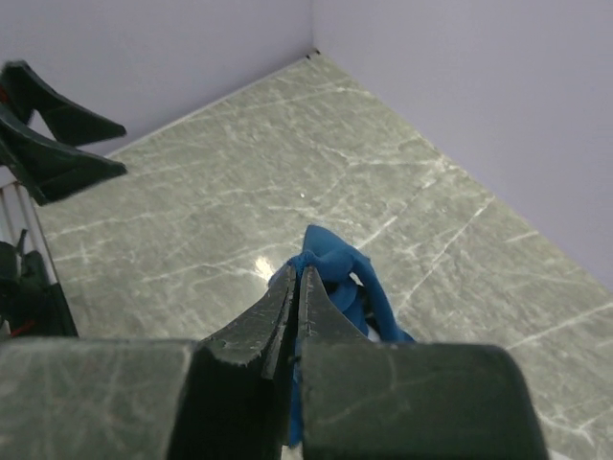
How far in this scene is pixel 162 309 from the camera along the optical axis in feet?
1.955

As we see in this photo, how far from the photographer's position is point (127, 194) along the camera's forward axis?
0.721 meters

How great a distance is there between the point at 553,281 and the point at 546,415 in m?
0.198

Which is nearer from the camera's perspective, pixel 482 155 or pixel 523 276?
pixel 523 276

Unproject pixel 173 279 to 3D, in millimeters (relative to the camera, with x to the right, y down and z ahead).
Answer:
(-232, 85, 621)

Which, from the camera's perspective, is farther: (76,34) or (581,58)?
(76,34)

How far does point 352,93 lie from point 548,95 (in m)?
0.419

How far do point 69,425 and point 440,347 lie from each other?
0.103 ft

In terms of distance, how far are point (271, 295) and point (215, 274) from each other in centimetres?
54.0

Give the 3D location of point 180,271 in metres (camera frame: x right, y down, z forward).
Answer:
(-0.223, 0.073, 0.628)

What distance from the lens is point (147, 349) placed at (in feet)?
0.110

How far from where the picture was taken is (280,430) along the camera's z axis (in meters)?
0.073

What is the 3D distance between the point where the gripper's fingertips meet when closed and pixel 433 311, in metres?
0.469

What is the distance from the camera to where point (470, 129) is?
642mm

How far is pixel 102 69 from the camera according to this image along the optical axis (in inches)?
27.30

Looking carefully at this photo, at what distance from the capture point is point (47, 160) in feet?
1.173

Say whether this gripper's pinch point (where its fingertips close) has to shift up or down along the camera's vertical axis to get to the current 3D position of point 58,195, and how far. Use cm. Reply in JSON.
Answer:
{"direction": "up", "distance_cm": 5.1}

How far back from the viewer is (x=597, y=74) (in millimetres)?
430

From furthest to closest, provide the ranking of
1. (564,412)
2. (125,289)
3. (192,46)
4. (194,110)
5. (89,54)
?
(194,110) > (192,46) > (89,54) > (125,289) > (564,412)

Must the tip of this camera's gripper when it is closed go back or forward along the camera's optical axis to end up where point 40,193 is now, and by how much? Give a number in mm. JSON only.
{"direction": "forward", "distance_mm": 220}

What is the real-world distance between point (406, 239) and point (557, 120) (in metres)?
0.271

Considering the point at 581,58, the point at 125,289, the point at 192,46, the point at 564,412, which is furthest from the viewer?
the point at 192,46

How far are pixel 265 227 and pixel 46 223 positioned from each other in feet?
1.370

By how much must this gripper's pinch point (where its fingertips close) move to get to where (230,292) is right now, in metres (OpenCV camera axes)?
(-0.129, 0.085, 0.454)

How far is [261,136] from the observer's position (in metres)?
0.776

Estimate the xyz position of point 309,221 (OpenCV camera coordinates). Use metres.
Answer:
(-0.007, -0.011, 0.662)

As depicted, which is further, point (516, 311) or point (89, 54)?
point (89, 54)
